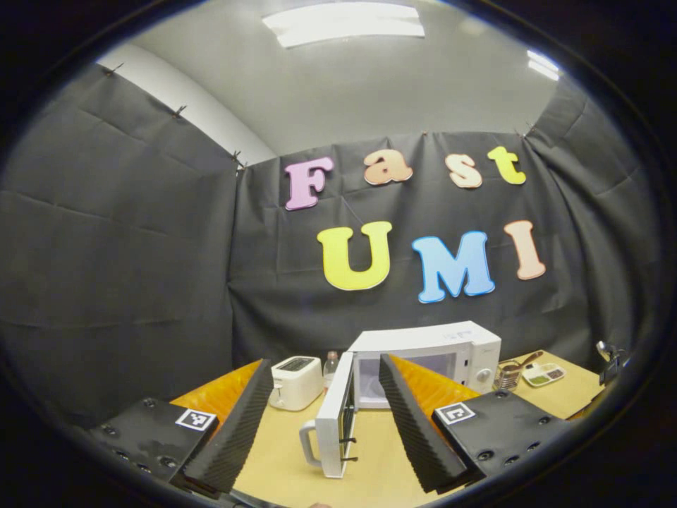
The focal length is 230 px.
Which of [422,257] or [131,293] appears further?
[422,257]

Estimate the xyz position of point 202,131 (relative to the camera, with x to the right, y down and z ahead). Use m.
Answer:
(-0.819, -0.868, 1.004)

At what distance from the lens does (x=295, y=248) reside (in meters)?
1.076

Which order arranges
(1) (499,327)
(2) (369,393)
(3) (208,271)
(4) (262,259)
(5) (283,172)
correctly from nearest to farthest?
(2) (369,393), (1) (499,327), (3) (208,271), (4) (262,259), (5) (283,172)

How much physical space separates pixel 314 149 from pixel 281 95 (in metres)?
1.430

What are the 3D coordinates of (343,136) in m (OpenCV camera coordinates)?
(0.086, -1.723, 2.557)

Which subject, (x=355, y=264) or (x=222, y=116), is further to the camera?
(x=222, y=116)

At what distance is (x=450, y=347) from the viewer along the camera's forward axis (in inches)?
20.01

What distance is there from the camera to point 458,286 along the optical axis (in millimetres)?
877

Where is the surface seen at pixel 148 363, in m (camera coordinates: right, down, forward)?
(-0.693, 0.460, 0.511)

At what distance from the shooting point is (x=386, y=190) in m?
1.072

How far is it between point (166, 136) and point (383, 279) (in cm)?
136.0

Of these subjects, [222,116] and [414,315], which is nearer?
[414,315]

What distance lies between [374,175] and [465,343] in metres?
0.977

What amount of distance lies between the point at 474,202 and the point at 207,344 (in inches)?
58.33

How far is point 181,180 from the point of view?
857 millimetres

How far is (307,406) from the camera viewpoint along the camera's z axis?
0.601 meters

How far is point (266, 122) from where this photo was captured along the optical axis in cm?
225.2

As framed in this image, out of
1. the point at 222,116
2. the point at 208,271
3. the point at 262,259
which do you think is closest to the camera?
the point at 208,271

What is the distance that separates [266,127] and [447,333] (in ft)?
9.825

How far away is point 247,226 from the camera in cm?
115.7

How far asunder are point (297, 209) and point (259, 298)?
1.828 feet

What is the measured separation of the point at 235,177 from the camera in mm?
1270
